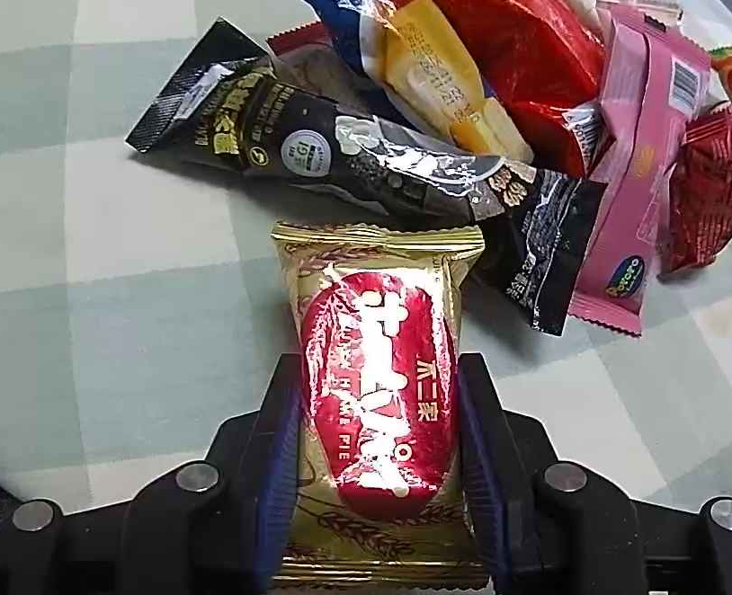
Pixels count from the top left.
Hey, which is nearer the camera, the surface at 5,377 or the surface at 273,28? Answer in a sentence. Answer: Comparing the surface at 5,377 and the surface at 273,28, the smaller distance from the camera belongs to the surface at 5,377.
Hey, which is nearer the camera, the surface at 238,467 or the surface at 716,441? Answer in a sentence. Answer: Comparing the surface at 238,467 and the surface at 716,441, the smaller distance from the camera belongs to the surface at 238,467.
Hey, which is nearer the camera, the surface at 486,501 or the surface at 207,184? Answer in a sentence. Answer: Comparing the surface at 486,501 and the surface at 207,184, the smaller distance from the camera belongs to the surface at 486,501.
dist the surface at 238,467 to the surface at 716,441? Answer in a sentence. Answer: Measured point to point, the surface at 238,467 and the surface at 716,441 are 7.7 inches apart.
Tell me the distance from the camera to the surface at 181,181. Answer in a sentence. Answer: In camera coordinates, the surface at 181,181 has a depth of 7.5 inches.
How far is the surface at 486,501 away from the surface at 5,377? Answer in a sentence. Answer: The real-world distance between the surface at 486,501 and the surface at 5,377 is approximately 5.7 inches.
